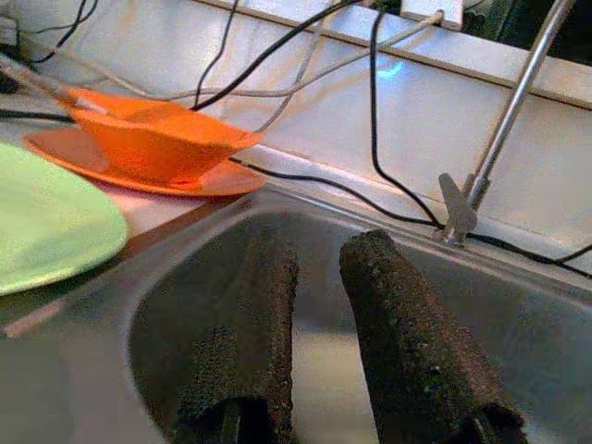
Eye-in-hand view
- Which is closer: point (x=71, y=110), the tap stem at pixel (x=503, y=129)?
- Point (x=71, y=110)
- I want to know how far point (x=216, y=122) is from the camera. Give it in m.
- 0.445 metres
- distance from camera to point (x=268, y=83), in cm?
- 49.5 centimetres
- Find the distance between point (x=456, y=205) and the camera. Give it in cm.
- 41.5 centimetres
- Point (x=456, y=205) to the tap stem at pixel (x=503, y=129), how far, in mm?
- 101 millimetres
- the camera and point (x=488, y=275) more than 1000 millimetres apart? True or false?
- False
